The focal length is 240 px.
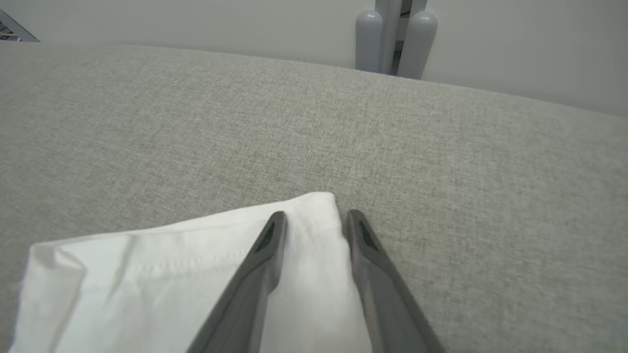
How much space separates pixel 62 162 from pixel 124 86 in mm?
74

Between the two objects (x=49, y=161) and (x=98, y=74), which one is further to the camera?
(x=98, y=74)

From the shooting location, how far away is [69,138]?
16.0cm

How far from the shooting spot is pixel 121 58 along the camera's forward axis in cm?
21.0

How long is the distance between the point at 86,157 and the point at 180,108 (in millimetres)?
65

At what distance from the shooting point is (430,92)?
14.2 centimetres

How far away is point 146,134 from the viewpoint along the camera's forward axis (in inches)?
5.97

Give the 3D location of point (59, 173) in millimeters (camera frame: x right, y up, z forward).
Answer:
(-155, 12, 144)

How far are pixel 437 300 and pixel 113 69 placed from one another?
0.918 ft

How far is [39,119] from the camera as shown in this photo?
177 millimetres

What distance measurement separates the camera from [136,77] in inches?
7.40

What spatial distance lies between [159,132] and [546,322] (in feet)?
0.672

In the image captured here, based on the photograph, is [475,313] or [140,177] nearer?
[475,313]

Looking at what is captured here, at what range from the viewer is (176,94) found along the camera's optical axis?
170mm

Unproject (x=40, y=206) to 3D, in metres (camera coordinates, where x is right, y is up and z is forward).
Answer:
(-0.155, -0.008, 0.133)

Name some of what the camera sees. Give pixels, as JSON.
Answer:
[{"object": "white sleeve", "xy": [146, 274]}]

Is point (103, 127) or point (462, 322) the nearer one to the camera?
point (462, 322)

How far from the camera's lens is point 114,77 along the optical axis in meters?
0.193
